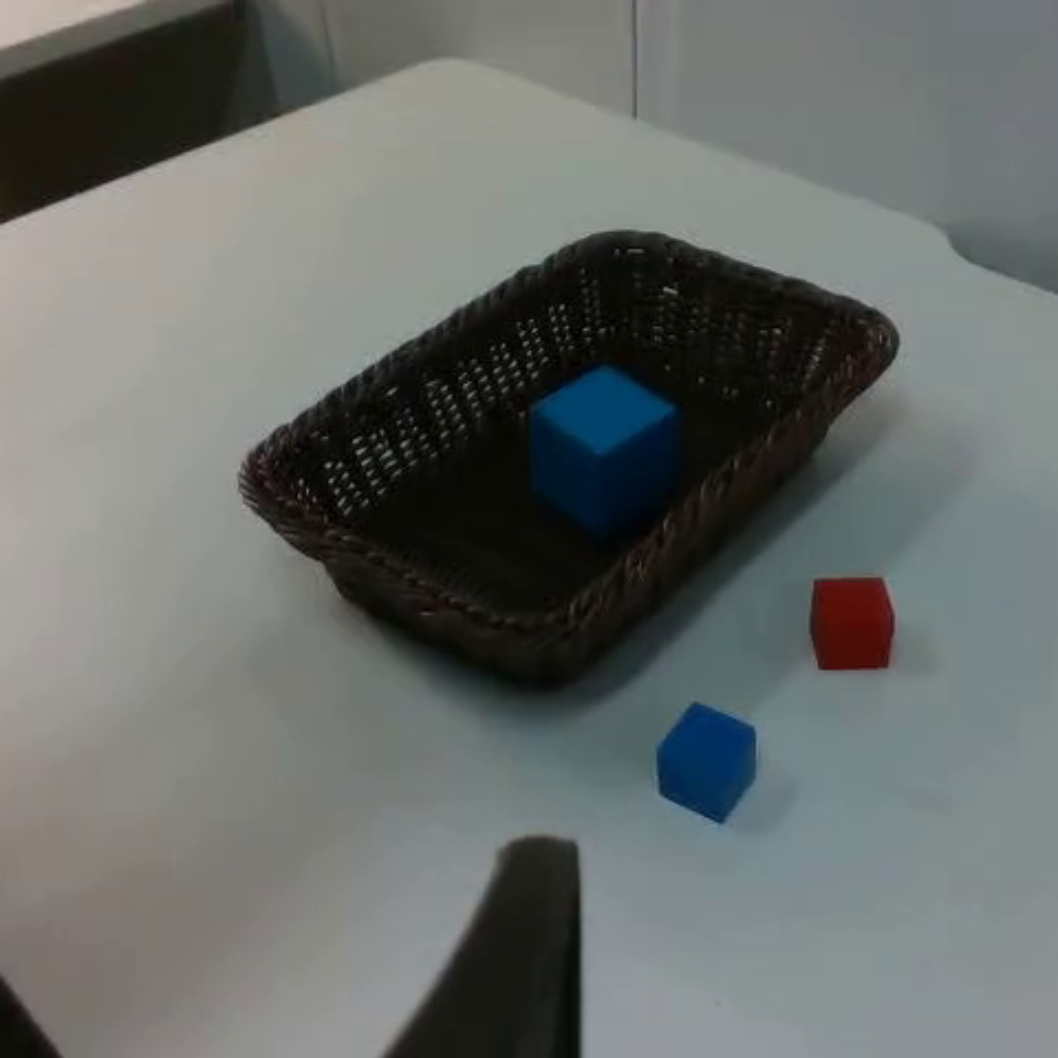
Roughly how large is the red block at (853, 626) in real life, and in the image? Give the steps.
Actual size ≈ 3.9 cm
Endpoints: (853, 578), (853, 668)
Size in pixels = 668 - 578 = 90 px
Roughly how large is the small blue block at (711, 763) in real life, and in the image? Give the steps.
Actual size ≈ 3.8 cm
Endpoints: (663, 739), (750, 782)
Size in pixels = √((750 - 663)² + (782 - 739)²) = 97 px
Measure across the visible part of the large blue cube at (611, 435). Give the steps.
Actual size ≈ 6.8 cm
Endpoints: (562, 509), (643, 388)
Size in pixels = √((643 - 562)² + (509 - 388)²) = 146 px
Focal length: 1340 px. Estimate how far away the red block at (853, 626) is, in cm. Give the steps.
Depth = focal length · actual size / size in pixels = 1340 · 3.9 / 90 = 58.1 cm
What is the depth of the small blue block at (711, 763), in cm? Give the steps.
Depth = focal length · actual size / size in pixels = 1340 · 3.8 / 97 = 52.5 cm
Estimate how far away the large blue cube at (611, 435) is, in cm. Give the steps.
Depth = focal length · actual size / size in pixels = 1340 · 6.8 / 146 = 62.4 cm
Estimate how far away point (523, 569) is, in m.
0.616
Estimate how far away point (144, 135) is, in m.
1.515
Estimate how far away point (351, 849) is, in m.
0.512
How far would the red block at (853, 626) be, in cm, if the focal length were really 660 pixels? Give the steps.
Depth = focal length · actual size / size in pixels = 660 · 3.9 / 90 = 28.6 cm
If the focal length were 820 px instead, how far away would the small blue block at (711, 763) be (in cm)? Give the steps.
Depth = focal length · actual size / size in pixels = 820 · 3.8 / 97 = 32.1 cm
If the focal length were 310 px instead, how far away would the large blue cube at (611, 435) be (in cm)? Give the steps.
Depth = focal length · actual size / size in pixels = 310 · 6.8 / 146 = 14.4 cm
